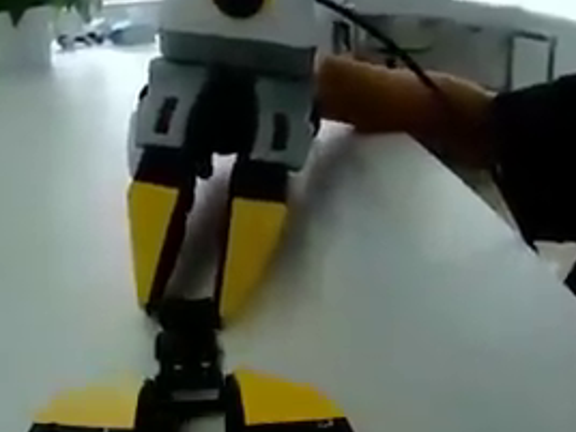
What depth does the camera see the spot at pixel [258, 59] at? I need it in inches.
7.8
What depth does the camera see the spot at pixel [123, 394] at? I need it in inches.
3.6
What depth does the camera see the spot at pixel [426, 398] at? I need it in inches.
5.4
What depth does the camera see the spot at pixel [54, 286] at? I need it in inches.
7.0
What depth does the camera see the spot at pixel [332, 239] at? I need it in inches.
9.0
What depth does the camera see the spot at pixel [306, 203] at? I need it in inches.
10.5
